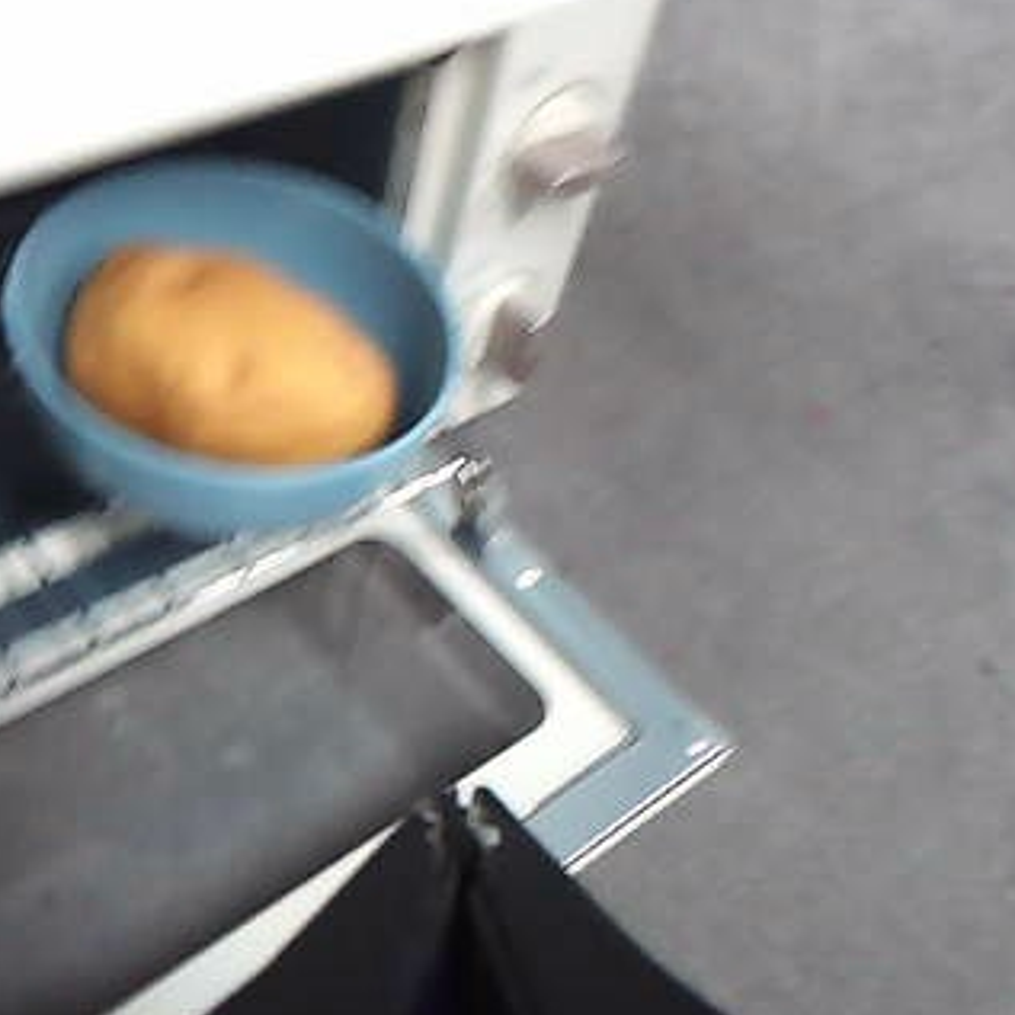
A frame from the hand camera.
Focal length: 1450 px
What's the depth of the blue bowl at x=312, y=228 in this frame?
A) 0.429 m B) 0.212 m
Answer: A)
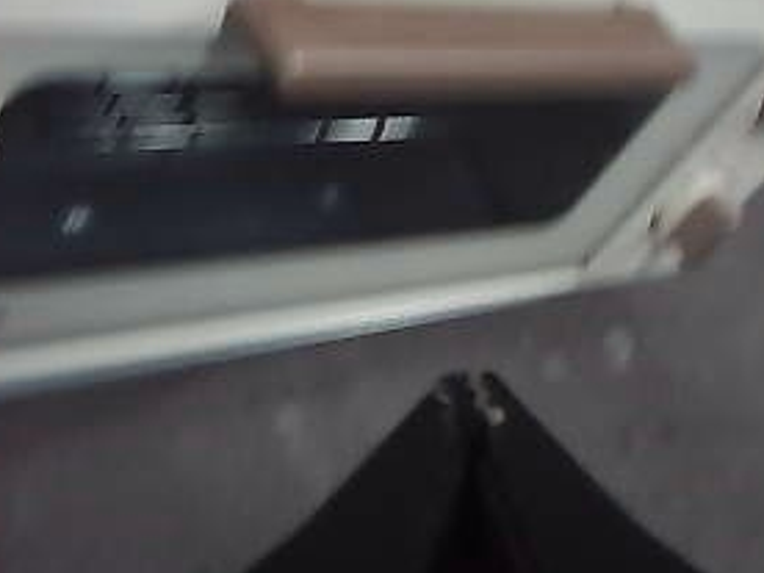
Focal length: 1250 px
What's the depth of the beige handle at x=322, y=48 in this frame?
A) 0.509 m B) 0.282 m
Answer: B)
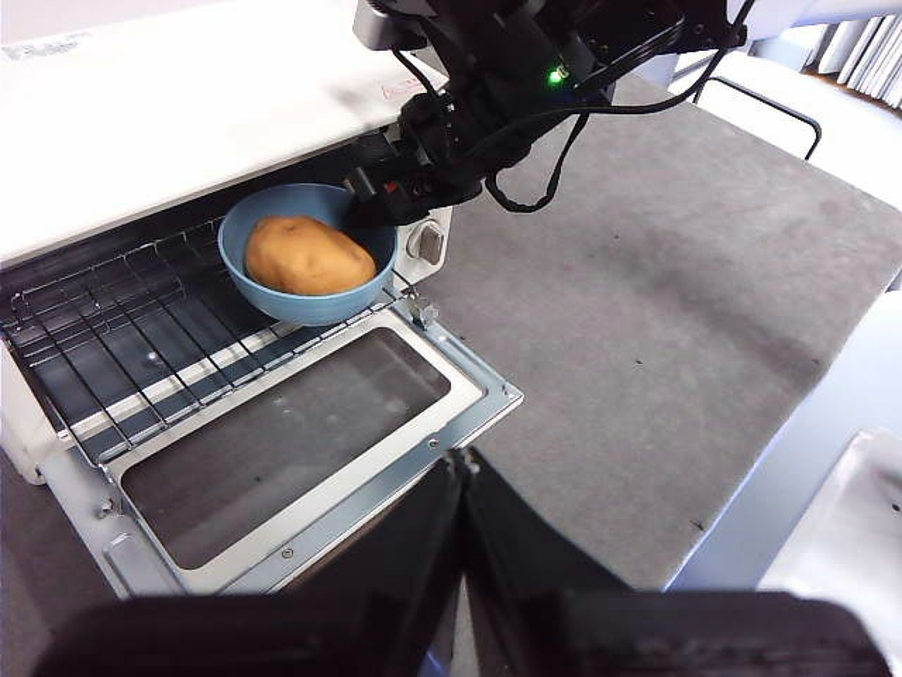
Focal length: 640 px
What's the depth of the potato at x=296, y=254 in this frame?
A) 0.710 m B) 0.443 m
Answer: B)
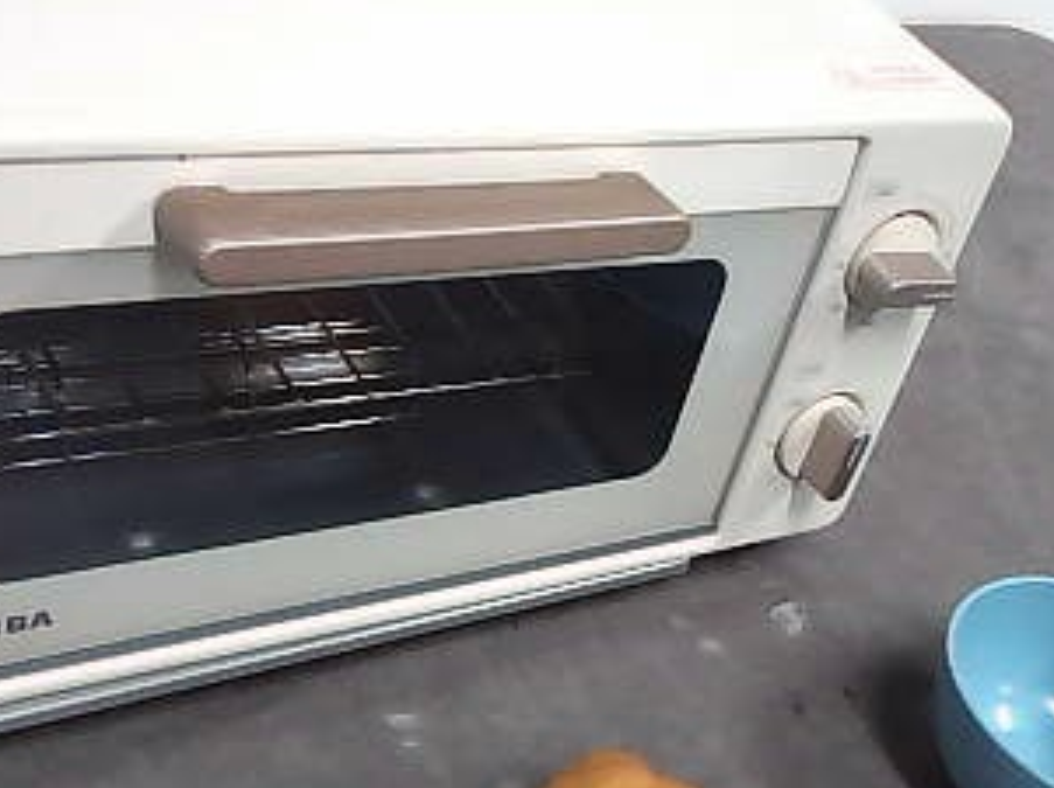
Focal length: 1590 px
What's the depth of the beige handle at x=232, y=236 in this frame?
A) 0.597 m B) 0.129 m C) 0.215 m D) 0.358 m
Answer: D)
